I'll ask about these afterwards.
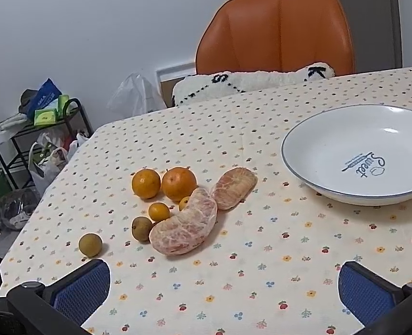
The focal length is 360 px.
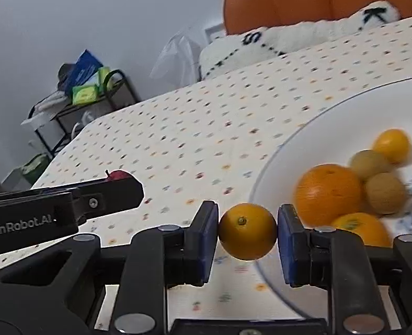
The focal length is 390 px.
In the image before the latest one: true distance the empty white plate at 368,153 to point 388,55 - 1694 millimetres
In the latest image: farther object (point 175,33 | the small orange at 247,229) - point 175,33
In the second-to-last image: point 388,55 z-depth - 1762 millimetres
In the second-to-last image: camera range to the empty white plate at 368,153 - 418 millimetres
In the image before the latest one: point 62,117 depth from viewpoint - 1895 millimetres
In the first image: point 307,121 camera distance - 459 millimetres
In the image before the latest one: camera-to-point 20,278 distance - 386 millimetres
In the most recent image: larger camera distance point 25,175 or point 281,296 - point 25,175
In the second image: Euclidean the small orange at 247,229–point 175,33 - 1831 millimetres
